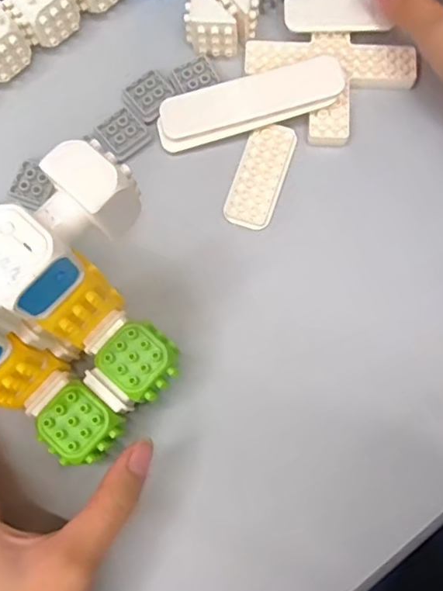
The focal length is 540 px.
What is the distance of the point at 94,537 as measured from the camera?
0.228 meters

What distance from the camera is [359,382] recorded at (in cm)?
30.5

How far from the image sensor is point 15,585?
0.218 meters

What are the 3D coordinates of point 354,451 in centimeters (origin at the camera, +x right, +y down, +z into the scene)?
(7.2, 8.5, 29.0)

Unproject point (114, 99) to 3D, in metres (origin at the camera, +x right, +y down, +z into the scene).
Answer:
(-0.068, -0.124, 0.350)

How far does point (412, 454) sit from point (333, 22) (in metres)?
0.260

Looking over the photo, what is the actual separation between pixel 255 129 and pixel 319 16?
0.264 ft

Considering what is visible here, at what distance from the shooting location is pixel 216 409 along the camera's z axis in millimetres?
296

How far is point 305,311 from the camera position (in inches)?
12.46

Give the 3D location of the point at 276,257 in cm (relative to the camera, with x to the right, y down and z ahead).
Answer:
(3.3, -2.2, 32.1)

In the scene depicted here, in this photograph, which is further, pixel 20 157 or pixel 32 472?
pixel 20 157

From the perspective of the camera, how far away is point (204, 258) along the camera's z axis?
1.047 feet

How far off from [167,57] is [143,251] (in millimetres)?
133

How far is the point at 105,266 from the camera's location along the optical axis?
0.306m

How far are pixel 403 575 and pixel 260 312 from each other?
0.177 meters

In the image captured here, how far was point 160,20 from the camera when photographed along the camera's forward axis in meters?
0.357

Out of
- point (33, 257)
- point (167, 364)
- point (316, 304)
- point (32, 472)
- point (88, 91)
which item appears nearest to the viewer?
point (33, 257)

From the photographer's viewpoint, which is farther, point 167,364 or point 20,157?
point 20,157

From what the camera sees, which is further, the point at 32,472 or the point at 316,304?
the point at 316,304

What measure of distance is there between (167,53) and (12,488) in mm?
278

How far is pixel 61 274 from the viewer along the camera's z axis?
0.663ft

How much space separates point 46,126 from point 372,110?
0.202m

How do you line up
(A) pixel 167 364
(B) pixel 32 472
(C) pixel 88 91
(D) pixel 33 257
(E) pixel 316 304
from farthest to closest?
(C) pixel 88 91 → (E) pixel 316 304 → (B) pixel 32 472 → (A) pixel 167 364 → (D) pixel 33 257
